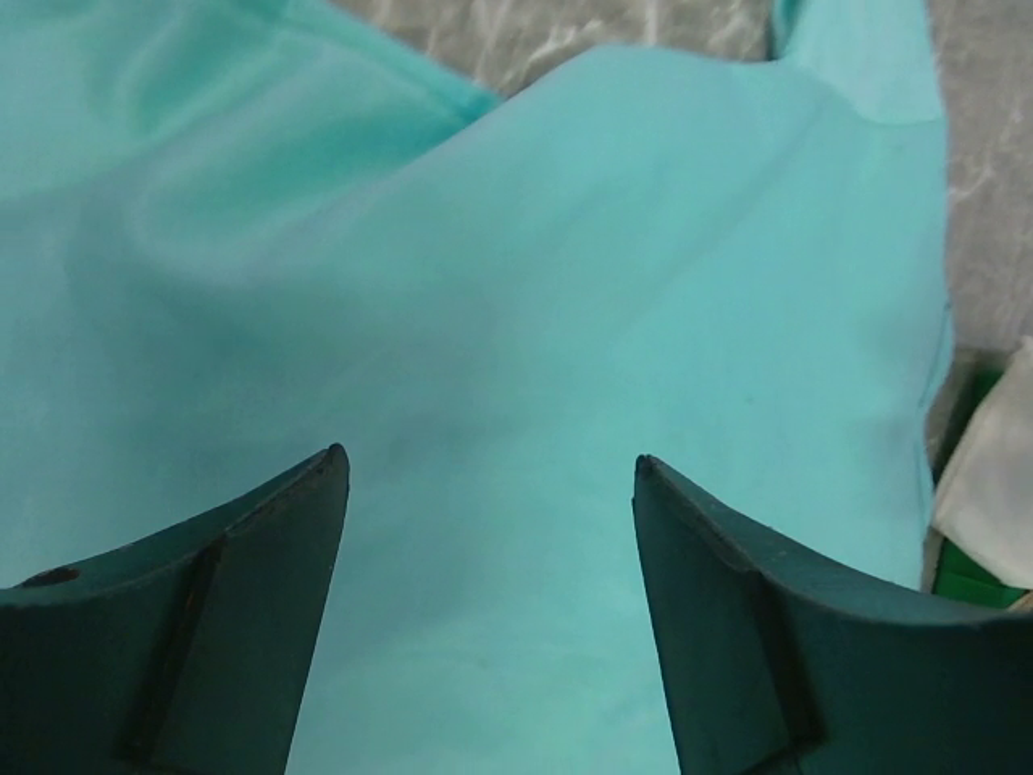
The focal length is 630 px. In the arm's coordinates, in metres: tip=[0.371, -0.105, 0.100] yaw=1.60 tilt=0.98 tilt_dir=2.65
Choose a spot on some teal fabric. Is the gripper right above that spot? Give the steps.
Teal fabric: at (284, 241)
Going straight down, the gripper lands at: (354, 426)
Error right in the image: about -0.023 m
Error up in the image: about 0.060 m
Image right, in the arm's axes = (cos(yaw), sin(yaw)) = (cos(1.60), sin(1.60)) = (-0.029, 1.000)
Image up, in the arm's axes = (-sin(yaw), cos(yaw)) = (-1.000, -0.029)
Move = error right * image right + error up * image up = -0.023 * (-0.029, 1.000) + 0.060 * (-1.000, -0.029) = (-0.059, -0.025) m
Target = tip + move = (0.371, -0.105) + (-0.059, -0.025) = (0.312, -0.130) m
Length of the move = sqrt((-0.059)^2 + (-0.025)^2) = 0.064 m
Lined up (within 0.02 m)? 0.064 >= 0.02, so no
